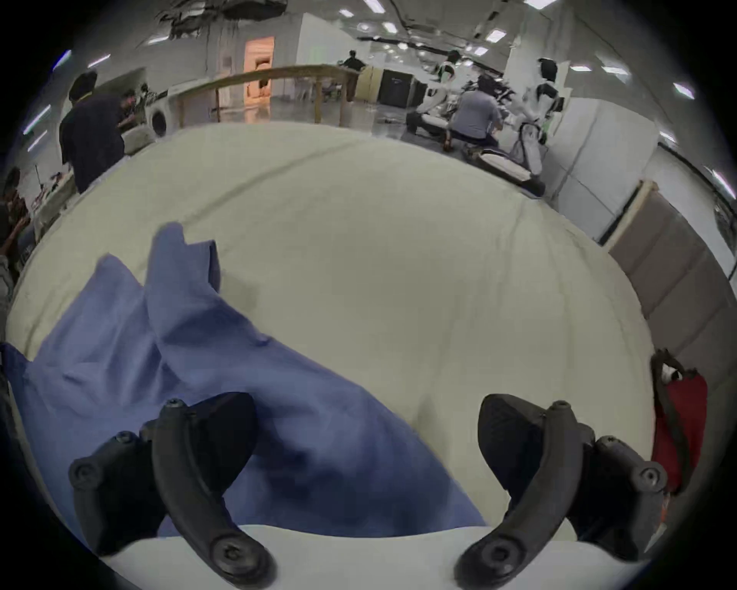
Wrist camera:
- Out of the spot at [368, 257] and the spot at [341, 312], which is closer in? Answer in a sentence.
- Looking at the spot at [368, 257] and the spot at [341, 312], the camera sits closer to the spot at [341, 312].
- ok so the spot at [420, 212] and the spot at [353, 222], which one is further away from the camera in this shot
Answer in a sentence.
- Between the spot at [420, 212] and the spot at [353, 222], the more distant from the lens is the spot at [420, 212].
- In three-dimensional space, how far apart are the spot at [368, 257] and the spot at [353, 222]? Answer in a sentence.
- The actual distance between the spot at [368, 257] and the spot at [353, 222] is close to 5.5 centimetres.
